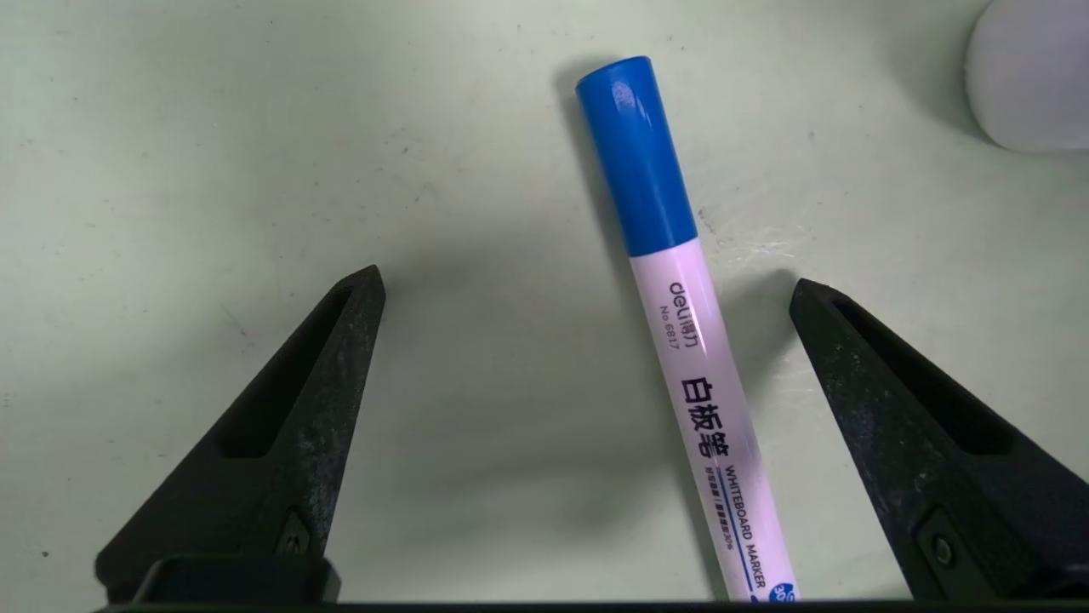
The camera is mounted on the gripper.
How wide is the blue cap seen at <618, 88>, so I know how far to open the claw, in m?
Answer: 0.014m
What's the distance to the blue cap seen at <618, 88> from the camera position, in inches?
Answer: 4.2in
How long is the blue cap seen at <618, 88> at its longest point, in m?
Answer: 0.038m
